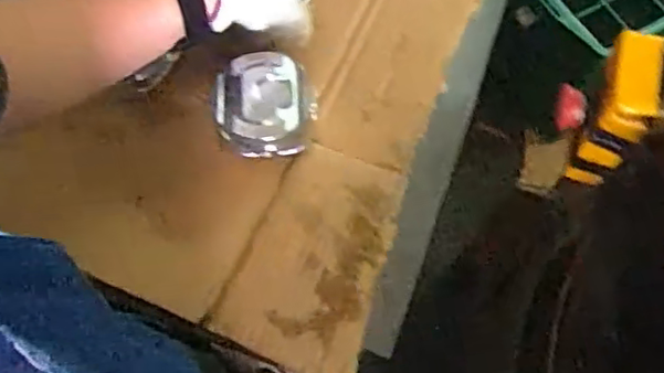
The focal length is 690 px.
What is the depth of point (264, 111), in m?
0.561
